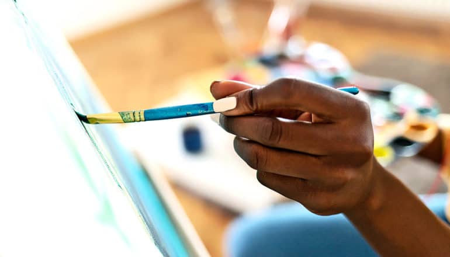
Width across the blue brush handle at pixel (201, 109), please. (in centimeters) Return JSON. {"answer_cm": 0.7}
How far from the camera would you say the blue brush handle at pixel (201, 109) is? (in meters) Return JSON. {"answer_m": 0.460}
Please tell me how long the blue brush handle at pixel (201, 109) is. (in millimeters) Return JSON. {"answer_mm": 141}
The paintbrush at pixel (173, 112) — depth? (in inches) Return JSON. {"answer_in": 18.0}
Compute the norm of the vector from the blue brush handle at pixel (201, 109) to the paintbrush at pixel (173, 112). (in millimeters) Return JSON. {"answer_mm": 18}
